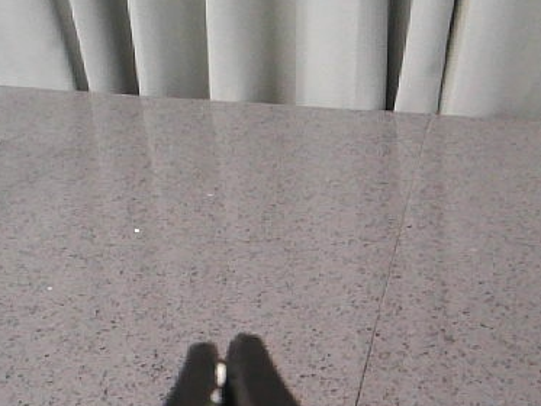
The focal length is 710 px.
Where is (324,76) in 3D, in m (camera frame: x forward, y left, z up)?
(0.727, -0.054, 0.128)

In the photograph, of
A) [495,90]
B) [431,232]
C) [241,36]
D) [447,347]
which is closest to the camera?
[447,347]

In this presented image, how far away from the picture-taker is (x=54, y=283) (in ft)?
1.587

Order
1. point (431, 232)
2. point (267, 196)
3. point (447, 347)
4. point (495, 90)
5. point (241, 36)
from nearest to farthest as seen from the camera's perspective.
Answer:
point (447, 347), point (431, 232), point (267, 196), point (495, 90), point (241, 36)

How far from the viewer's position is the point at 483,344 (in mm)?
420

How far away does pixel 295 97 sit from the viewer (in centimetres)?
75.9

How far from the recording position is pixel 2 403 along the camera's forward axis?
388 millimetres

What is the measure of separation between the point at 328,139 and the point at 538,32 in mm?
209

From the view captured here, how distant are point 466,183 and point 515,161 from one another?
58 mm

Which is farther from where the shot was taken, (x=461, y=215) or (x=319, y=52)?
(x=319, y=52)

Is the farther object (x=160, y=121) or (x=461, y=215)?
(x=160, y=121)

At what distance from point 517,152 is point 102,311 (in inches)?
14.87

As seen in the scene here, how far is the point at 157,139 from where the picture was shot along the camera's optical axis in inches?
26.88

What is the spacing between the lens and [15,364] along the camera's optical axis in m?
0.414

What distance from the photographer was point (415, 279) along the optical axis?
0.476 metres

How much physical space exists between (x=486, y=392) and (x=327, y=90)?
1.346 ft

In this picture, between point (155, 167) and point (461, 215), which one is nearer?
point (461, 215)

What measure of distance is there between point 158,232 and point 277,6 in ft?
1.001

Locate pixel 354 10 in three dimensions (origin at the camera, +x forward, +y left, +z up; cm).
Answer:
(67.6, -7.8, 18.0)

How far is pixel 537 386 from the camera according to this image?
1.282 ft

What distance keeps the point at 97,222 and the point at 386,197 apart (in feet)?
0.747

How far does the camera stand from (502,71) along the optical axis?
677 millimetres

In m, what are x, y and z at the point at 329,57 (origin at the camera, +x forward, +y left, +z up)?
(0.712, -0.058, 0.144)
